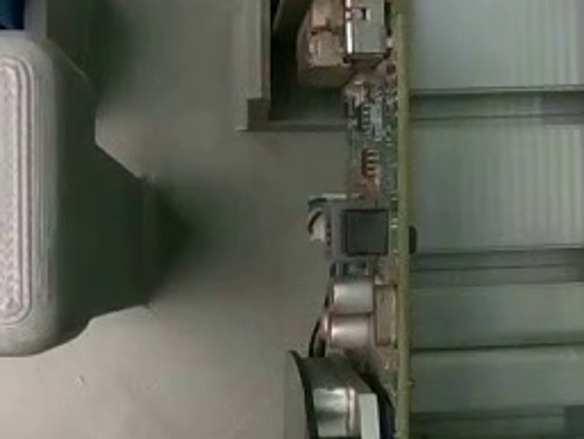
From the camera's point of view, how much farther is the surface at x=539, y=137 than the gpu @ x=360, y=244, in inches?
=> The surface at x=539, y=137 is farther by 3.2 inches.
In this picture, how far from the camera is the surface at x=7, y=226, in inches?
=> The depth is 3.0 inches.
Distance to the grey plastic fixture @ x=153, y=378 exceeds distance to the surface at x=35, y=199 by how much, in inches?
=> Roughly 5.6 inches.
